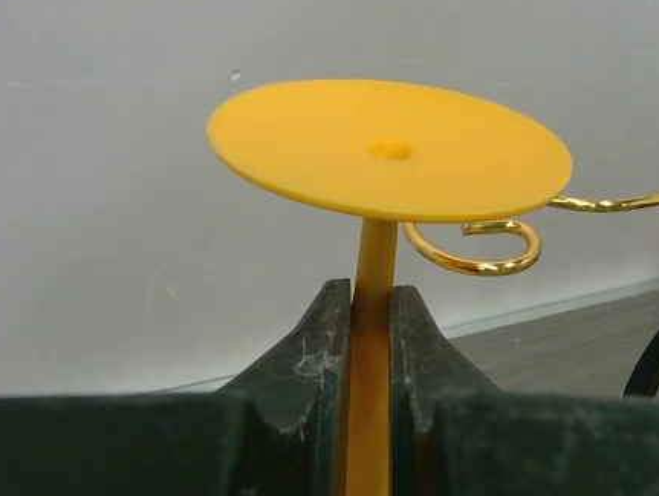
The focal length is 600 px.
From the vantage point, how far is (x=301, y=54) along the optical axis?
1.226 ft

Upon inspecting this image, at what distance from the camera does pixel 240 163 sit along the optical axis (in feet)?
0.35

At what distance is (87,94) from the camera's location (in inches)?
13.72

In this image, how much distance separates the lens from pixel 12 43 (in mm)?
324

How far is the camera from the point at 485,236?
508mm

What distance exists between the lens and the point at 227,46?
1.173 feet

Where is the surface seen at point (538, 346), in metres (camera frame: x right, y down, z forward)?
(0.181, 0.085, 0.509)

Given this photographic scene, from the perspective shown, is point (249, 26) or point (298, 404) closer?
point (298, 404)

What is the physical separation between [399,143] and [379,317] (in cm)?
3.8

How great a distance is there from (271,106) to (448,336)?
0.42 metres

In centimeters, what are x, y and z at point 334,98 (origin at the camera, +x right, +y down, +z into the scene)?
(0.1, -3.6, 14.2)

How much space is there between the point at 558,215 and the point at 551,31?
6.70 inches

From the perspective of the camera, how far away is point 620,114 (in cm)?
48.0

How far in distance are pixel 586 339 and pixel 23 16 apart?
48.0 centimetres

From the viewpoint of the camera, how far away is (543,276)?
1.821 feet

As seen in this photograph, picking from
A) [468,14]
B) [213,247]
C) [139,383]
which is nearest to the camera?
[468,14]

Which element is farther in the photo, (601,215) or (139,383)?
(601,215)

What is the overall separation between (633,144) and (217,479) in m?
0.55

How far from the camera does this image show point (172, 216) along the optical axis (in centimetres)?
40.5

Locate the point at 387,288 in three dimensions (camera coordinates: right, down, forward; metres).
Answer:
(0.013, 0.009, 0.133)

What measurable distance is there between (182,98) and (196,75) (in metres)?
0.02

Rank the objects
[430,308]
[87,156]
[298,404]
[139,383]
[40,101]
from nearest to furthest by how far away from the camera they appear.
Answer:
[298,404] < [40,101] < [87,156] < [139,383] < [430,308]

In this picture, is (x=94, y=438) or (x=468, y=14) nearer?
(x=94, y=438)
